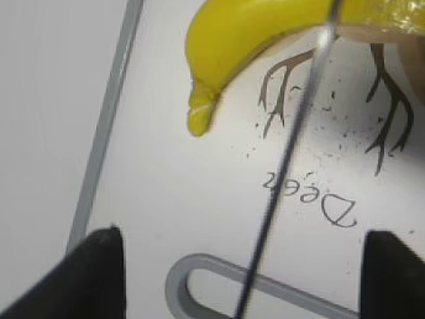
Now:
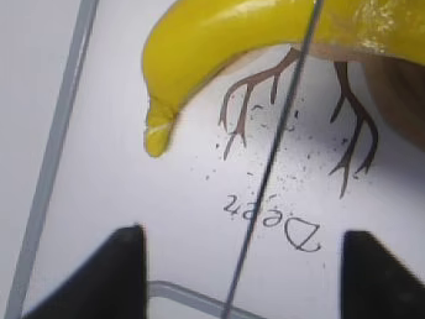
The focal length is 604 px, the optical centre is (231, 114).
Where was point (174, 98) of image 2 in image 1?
[216, 79]
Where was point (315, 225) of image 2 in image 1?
[351, 202]
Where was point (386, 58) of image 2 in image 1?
[419, 38]
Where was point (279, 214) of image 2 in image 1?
[316, 191]
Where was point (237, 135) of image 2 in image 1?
[276, 115]
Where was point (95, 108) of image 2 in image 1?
[143, 90]
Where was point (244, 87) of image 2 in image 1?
[282, 68]
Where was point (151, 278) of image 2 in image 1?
[194, 251]
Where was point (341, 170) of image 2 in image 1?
[377, 148]
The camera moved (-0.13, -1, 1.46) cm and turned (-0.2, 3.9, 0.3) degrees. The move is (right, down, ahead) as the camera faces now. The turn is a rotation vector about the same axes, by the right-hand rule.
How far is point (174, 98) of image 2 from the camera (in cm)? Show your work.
Match in image 1: (216, 79)
Lens distortion: small
With the camera's turn undone = (216, 79) rotated by (0.2, -3.9, -0.3) degrees = (175, 77)
Shift in y = 77 − 98 = -21 px
Pixels from centre = 77 − 114 = -37 px
Depth = (focal length × move down − pixels from centre × move ahead) / shift = (604 × (-1) − (-37) × 1.46) / (-21) = (-604 − (-54.02)) / (-21) = -549.98 / (-21) = 26.2 cm
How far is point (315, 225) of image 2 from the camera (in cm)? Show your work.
Match in image 1: (351, 202)
Lens distortion: small
With the camera's turn undone = (351, 202) rotated by (0.2, -3.9, -0.3) degrees = (309, 198)
Shift in y = 198 − 225 = -27 px
Pixels from centre = 198 − 114 = 84 px
Depth = (focal length × move down − pixels from centre × move ahead) / shift = (604 × (-1) − 84 × 1.46) / (-27) = (-604 − 122.64) / (-27) = -726.64 / (-27) = 26.9 cm
